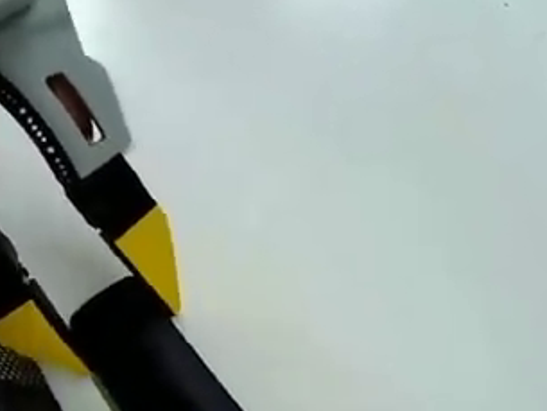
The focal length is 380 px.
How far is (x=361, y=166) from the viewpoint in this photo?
8.52 inches

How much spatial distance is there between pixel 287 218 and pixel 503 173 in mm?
156

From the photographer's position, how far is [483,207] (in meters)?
0.20

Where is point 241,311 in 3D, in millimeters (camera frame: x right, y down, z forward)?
(-14, 47, 165)

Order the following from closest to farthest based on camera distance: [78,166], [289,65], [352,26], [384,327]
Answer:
[78,166] → [384,327] → [289,65] → [352,26]

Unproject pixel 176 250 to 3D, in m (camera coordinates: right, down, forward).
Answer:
(-0.048, 0.022, 0.181)

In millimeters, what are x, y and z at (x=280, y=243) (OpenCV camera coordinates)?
(4, 18, 186)

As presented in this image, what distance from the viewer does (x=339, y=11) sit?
0.33m

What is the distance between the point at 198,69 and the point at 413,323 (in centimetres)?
22.4

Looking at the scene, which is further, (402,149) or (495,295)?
(402,149)

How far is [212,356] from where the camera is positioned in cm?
15.2

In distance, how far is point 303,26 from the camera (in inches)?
12.24

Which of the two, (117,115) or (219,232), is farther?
(219,232)

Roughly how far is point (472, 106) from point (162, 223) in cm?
24.9

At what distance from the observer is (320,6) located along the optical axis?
33.7cm

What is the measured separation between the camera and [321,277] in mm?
176

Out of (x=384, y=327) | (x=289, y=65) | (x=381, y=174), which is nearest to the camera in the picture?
(x=384, y=327)

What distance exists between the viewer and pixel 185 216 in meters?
0.19

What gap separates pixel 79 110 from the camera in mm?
108

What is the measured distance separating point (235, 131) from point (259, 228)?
0.232 ft

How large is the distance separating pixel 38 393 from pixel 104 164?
0.374 feet

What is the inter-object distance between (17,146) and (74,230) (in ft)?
0.34

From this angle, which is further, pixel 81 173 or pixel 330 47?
pixel 330 47
